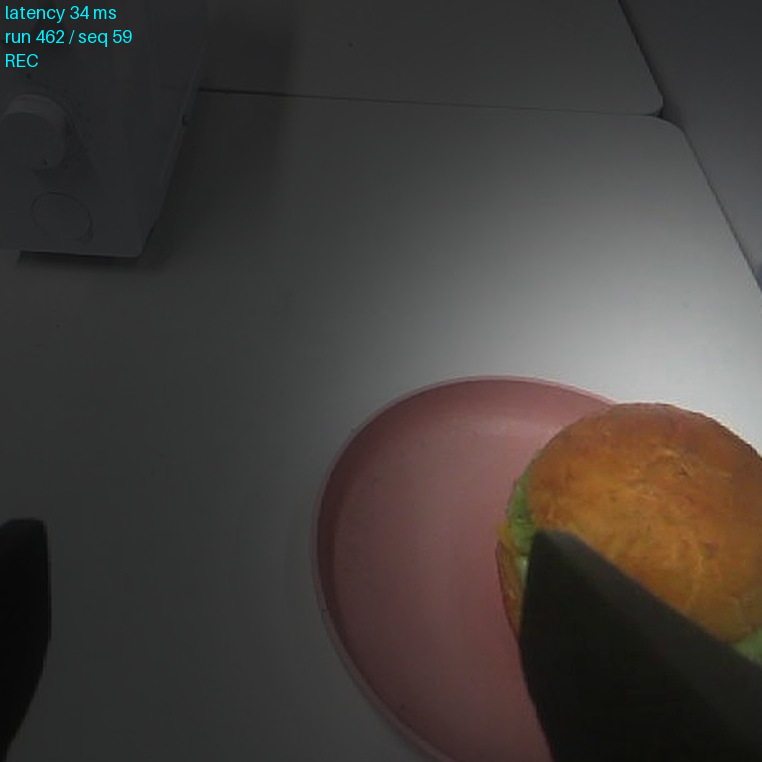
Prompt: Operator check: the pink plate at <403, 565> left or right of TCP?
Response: Right.

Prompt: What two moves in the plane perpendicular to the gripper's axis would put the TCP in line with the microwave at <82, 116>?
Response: Left: 108mm / up: 39mm.

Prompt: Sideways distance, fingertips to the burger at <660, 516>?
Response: Right: 137mm.

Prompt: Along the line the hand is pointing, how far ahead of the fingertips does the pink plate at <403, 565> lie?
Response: 232mm.

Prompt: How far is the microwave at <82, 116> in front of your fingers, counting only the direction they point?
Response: 367mm.

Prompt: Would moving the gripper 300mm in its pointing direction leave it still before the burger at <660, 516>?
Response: No.

